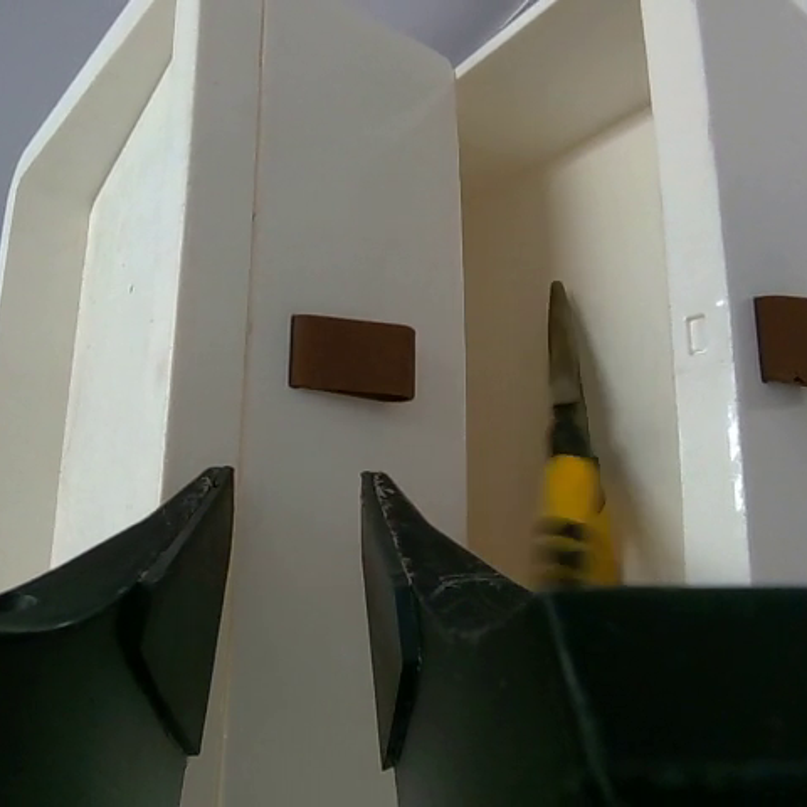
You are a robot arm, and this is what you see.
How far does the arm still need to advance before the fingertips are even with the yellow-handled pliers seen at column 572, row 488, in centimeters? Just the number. 3.9
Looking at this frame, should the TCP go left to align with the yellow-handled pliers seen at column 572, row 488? No.
